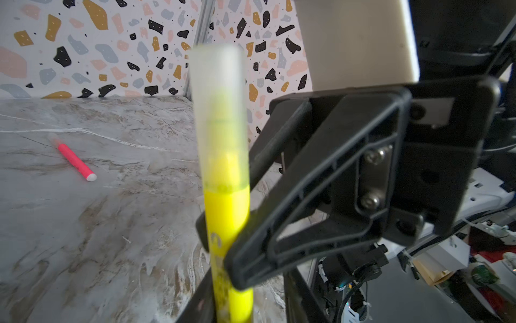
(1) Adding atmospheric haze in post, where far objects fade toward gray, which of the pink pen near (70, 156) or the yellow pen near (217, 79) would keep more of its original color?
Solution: the yellow pen
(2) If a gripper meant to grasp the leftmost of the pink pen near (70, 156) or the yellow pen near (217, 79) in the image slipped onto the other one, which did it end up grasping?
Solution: the yellow pen
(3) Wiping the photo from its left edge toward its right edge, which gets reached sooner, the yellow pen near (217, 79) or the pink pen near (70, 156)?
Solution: the pink pen
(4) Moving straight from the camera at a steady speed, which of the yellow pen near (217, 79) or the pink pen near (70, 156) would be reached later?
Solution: the pink pen
